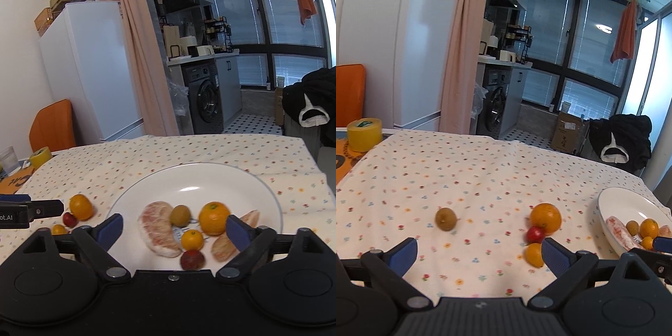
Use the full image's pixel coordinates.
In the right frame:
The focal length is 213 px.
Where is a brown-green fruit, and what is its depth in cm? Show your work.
Position in the image: (446, 218)
Opposite edges: (435, 213), (455, 225)
Span in the image = sqrt((455 - 435)^2 + (225 - 213)^2) = 23 px
Actual span: about 2.8 cm
Depth = focal length * actual span / span in the image = 213 * 2.8 / 23 = 25.9 cm
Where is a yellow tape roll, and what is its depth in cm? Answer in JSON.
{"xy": [364, 134], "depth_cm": 37.4}
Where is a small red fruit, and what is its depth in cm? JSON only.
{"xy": [535, 234], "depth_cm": 25.2}
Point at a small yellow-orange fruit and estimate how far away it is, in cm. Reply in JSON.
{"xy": [534, 254], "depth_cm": 23.2}
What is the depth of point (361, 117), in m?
0.796
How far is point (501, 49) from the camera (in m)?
2.266
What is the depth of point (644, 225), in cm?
28.3
